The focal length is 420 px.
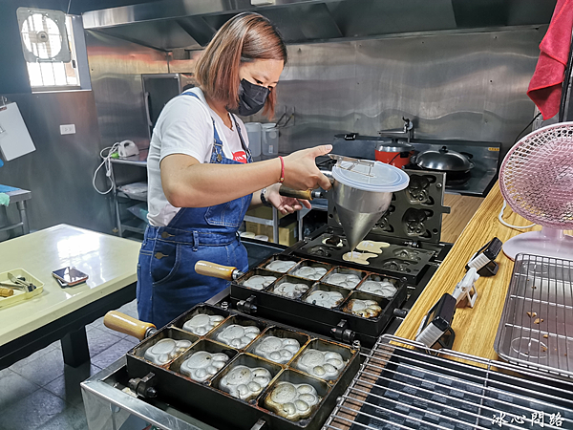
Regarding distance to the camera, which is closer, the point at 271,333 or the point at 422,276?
the point at 271,333

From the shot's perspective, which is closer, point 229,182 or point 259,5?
point 229,182

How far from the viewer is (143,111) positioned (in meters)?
5.45

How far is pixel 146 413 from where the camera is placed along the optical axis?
2.63 feet

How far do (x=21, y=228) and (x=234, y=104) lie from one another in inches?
143

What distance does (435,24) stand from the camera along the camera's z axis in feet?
12.0

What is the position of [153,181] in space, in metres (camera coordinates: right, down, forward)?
(-0.49, -0.12, 1.55)

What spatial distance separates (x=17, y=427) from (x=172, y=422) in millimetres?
2136

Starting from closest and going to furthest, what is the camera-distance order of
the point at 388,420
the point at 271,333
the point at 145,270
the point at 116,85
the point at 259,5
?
the point at 388,420, the point at 271,333, the point at 145,270, the point at 259,5, the point at 116,85

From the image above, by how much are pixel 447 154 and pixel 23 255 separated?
278 centimetres

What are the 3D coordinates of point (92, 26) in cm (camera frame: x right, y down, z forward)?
(-214, -208, 466)

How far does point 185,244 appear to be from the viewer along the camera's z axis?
5.33 ft

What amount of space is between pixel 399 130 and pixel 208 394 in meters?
3.69

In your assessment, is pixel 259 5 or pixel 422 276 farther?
pixel 259 5

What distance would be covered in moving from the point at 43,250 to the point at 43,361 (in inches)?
42.7

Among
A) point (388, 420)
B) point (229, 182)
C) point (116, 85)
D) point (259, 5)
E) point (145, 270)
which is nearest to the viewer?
point (388, 420)

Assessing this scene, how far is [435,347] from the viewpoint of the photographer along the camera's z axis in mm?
873

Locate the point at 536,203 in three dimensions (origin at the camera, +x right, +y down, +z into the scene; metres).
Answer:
(0.73, -0.03, 1.24)

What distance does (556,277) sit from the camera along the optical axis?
1046 mm

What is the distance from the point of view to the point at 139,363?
2.90ft

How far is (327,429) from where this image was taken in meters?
0.67

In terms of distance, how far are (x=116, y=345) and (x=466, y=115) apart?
349 cm

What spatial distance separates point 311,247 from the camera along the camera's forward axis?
1572mm
